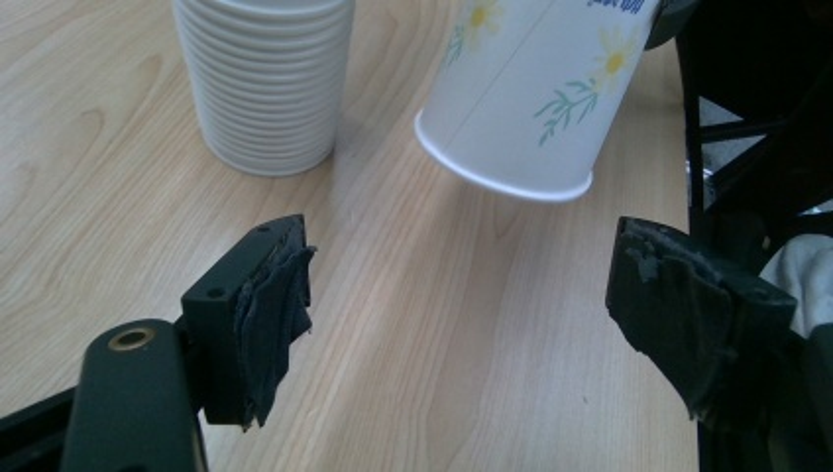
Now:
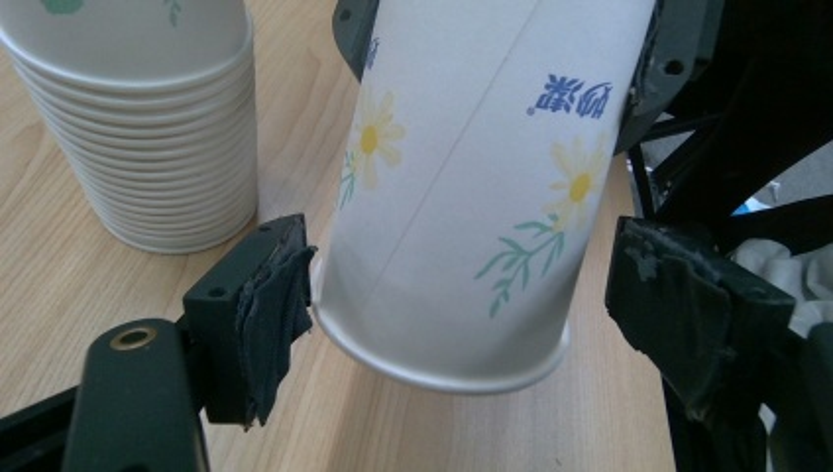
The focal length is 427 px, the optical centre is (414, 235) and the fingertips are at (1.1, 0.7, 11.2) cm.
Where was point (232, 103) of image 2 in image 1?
[331, 40]
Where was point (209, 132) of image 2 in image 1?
[311, 63]
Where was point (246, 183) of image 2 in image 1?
[331, 119]
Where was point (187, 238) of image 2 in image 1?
[275, 162]
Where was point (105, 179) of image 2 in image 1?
[219, 96]
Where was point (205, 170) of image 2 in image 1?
[301, 98]
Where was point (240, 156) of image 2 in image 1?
[330, 91]
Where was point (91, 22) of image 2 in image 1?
out of view
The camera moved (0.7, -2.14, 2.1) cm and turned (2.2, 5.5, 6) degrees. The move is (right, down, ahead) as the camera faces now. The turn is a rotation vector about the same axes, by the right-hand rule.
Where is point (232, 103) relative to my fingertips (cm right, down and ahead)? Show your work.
Match in image 1: (331, 40)
Lens distortion: small
Corrected for the turn = (331, 40) rotated by (-2.2, -5.5, -6) degrees = (270, 67)
Parallax in x = 270 − 232 = 38 px
Pixels from centre = 270 − 414 = -144 px
Depth = (focal length × move right − pixels from centre × move ahead) / parallax = (427 × 0.7 − (-144) × 2.1) / 38 = (298.9 − (-302.4)) / 38 = 601.3 / 38 = 15.8 cm
Right of the camera = (x − centre x) × depth / focal length = (232 − 414) × 15.8 / 427 = -6.7 cm
Down from the camera = (y − centre y) × depth / focal length = (103 − 235) × 15.8 / 427 = -4.9 cm
From the fingertips = (right, down, depth) − fingertips = (-6.7, -4.9, 15.8) − (1.1, 0.7, 11.2) = (-7.8, -5.6, 4.6) cm
Between the fingers? no
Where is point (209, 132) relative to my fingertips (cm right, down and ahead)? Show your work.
Match in image 1: (311, 63)
Lens distortion: small
Corrected for the turn = (311, 63) rotated by (-2.2, -5.5, -6) degrees = (251, 91)
Parallax in x = 251 − 209 = 42 px
Pixels from centre = 251 − 414 = -163 px
Depth = (focal length × move right − pixels from centre × move ahead) / parallax = (427 × 0.7 − (-163) × 2.1) / 42 = (298.9 − (-342.3)) / 42 = 641.2 / 42 = 15.3 cm
Right of the camera = (x − centre x) × depth / focal length = (209 − 414) × 15.3 / 427 = -7.3 cm
Down from the camera = (y − centre y) × depth / focal length = (132 − 235) × 15.3 / 427 = -3.7 cm
From the fingertips = (right, down, depth) − fingertips = (-7.3, -3.7, 15.3) − (1.1, 0.7, 11.2) = (-8.4, -4.4, 4.1) cm
Between the fingers? no
